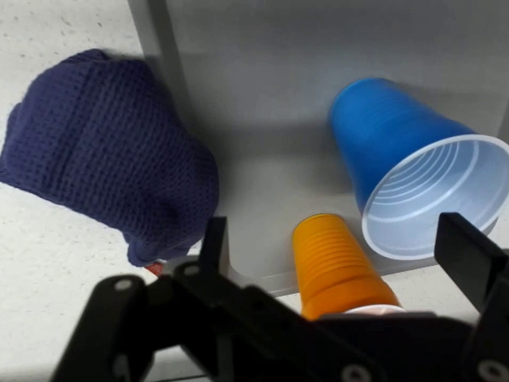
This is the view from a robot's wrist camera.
<question>If a card slides sideways across the lens and the orange cup at (342, 285) is still visible after the blue cup at (429, 168) is hidden, which side did the card come from, left or right?
1) right
2) left</question>
<answer>1) right</answer>
<question>If the picture loses rows of pixels from its top, does the orange cup at (342, 285) outlast the blue cup at (429, 168)?
1) yes
2) no</question>
<answer>1) yes</answer>
<question>If a waterline drawn on the image rose steadily from its bottom edge, which of the orange cup at (342, 285) or the blue cup at (429, 168) would it reach last?
1) the blue cup
2) the orange cup</question>
<answer>1) the blue cup</answer>
<question>Bucketing x into two bins where bin 0 is the right half, which does the blue cup at (429, 168) fall in, column 0 or column 1?
1) column 1
2) column 0</question>
<answer>2) column 0</answer>
<question>To find the orange cup at (342, 285) in a copy of this photo rotated 180 degrees, should you look on the left or right?
1) left
2) right</question>
<answer>1) left</answer>
<question>Would nudging the camera rightward bring the navy cloth at (101, 153) closer to the middle of the view?
1) yes
2) no</question>
<answer>2) no</answer>
